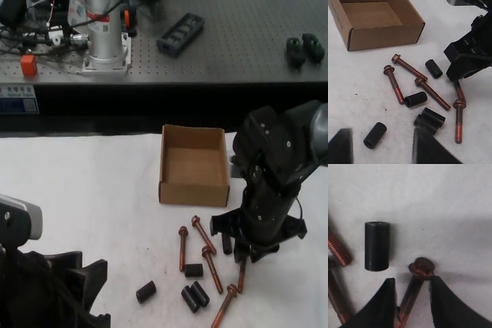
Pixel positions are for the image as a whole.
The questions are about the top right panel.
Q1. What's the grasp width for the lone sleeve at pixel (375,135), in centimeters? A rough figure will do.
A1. 2 cm

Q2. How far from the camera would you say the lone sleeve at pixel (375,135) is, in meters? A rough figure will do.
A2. 0.30 m

